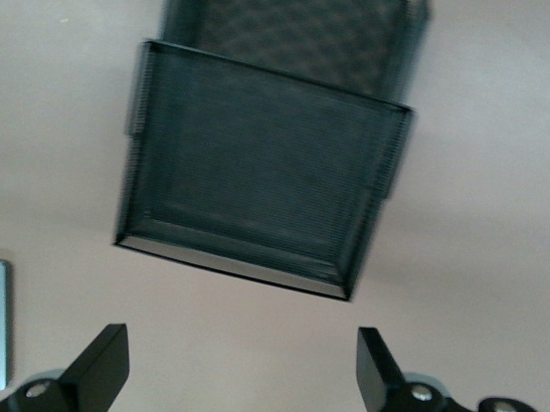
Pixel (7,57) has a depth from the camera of 0.482 metres.
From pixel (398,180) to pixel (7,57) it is 0.527 metres.
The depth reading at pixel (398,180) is 0.513 metres.
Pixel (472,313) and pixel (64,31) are 0.664 metres apart.
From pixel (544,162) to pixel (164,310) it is 0.556 metres.
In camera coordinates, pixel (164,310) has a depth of 0.567 metres.
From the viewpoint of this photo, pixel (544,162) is 0.504 metres away.
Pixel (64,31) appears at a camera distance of 0.473 metres.
